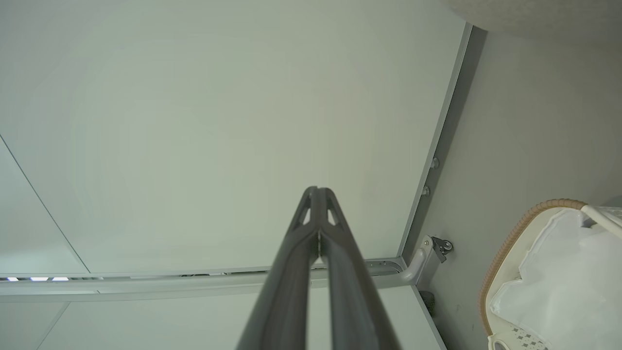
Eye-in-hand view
**Question:** Which has more distance from the camera: the spot at pixel [233, 28] or the spot at pixel [135, 256]?
**Answer:** the spot at pixel [135, 256]

**Question:** does the spot at pixel [264, 99] exceed 400 mm in distance from the camera
**Answer:** yes

**Question:** Depth estimate for the spot at pixel [474, 233], please. (Unit: millimetres) No need to be exact.
**Answer:** 642 mm

**Question:** Under 500 mm from the camera, the spot at pixel [359, 215]?
**Answer:** no

**Question:** Looking at this photo, what's the depth of the spot at pixel [426, 38]? (Unit: millimetres) No need to be exact.
**Answer:** 559 mm

**Question:** How far off is the spot at pixel [535, 329] from whoever took this picture? (Unit: millimetres) No need to be exact.
**Answer:** 387 mm

**Question:** How far is the spot at pixel [233, 28] to the spot at pixel [426, 38]? (Unit: millimetres) No need to be exact.
**Answer:** 449 mm

**Question:** how far the spot at pixel [135, 256] from the spot at pixel [264, 99]
(Unit: millimetres) No need to be exact.
**Answer:** 719 mm

